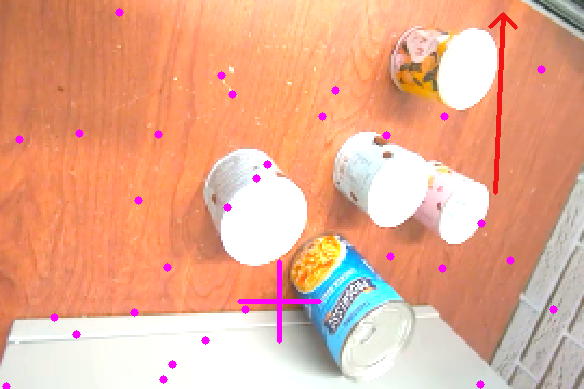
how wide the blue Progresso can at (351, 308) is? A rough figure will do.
Roughly 80 millimeters
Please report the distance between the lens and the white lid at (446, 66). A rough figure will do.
Roughly 297 millimeters
